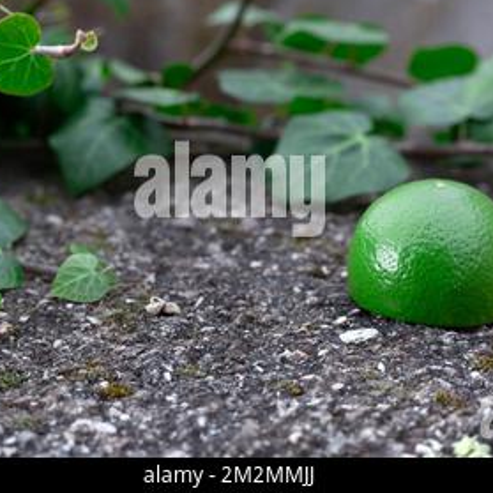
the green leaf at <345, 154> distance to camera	59.0 centimetres
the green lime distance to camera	48.1 centimetres
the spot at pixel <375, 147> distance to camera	59.1 centimetres
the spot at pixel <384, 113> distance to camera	65.0 centimetres
